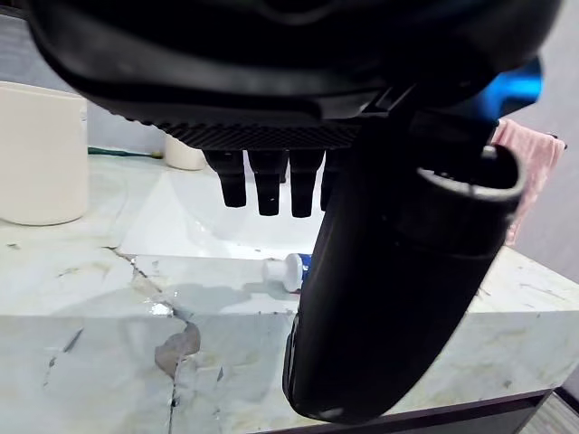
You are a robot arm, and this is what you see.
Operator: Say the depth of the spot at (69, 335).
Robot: 173 mm.
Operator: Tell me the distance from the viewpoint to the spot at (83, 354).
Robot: 182 mm.
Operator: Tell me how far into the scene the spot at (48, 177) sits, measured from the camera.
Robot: 234 mm.
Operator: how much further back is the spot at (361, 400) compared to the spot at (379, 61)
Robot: 21 mm.
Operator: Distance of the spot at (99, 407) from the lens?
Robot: 204 mm.
